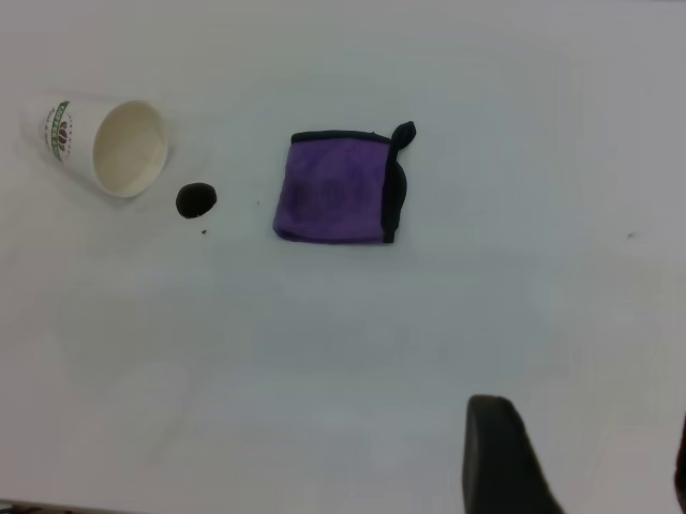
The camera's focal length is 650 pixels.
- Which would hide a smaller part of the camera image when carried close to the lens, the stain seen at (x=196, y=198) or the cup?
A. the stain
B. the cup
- A
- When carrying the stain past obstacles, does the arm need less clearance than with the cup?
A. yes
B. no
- A
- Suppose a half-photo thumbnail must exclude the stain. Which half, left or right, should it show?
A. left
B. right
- B
